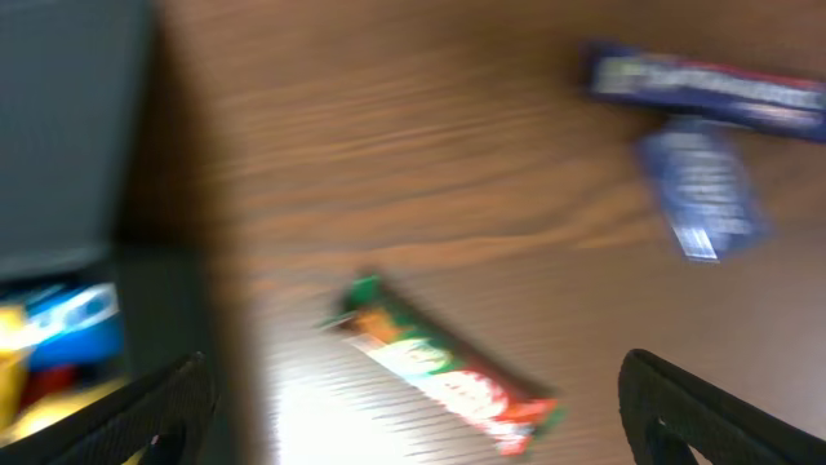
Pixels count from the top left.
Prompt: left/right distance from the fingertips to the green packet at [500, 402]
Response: Right by 52mm

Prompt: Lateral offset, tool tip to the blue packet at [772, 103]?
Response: Right by 201mm

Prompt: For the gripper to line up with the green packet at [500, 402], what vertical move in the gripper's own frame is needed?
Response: Down by 120mm

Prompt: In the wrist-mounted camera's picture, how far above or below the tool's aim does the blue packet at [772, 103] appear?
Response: Up by 39mm

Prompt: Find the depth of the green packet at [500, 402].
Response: 243mm

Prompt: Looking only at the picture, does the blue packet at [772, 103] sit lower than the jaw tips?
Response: No

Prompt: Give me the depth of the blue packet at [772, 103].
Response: 231mm

